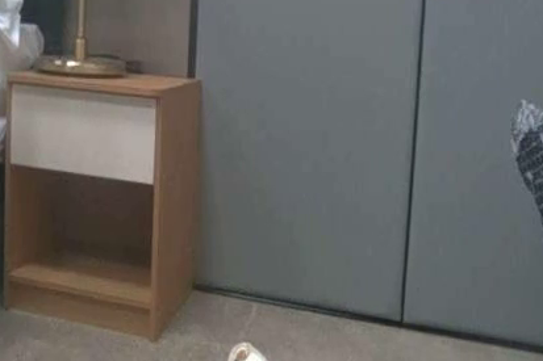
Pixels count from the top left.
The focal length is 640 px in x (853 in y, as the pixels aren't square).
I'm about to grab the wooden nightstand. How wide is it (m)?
Around 0.45 m across.
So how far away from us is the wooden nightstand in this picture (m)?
Depth: 1.34 m.
